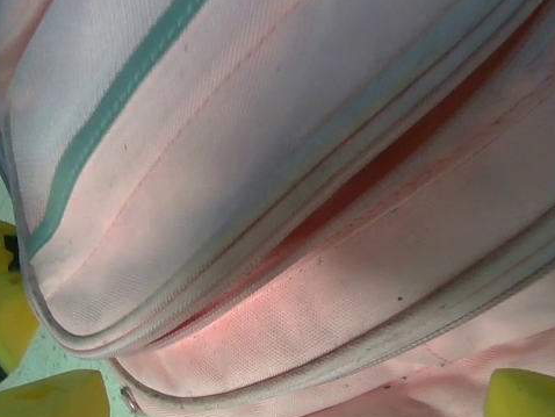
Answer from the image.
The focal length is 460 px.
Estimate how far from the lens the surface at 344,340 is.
12.1cm
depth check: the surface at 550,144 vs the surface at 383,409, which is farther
the surface at 383,409
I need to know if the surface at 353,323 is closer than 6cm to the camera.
no
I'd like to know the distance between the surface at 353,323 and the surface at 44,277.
11.9cm
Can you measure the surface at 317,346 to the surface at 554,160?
7.5cm
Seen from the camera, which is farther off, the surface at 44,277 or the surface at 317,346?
the surface at 44,277
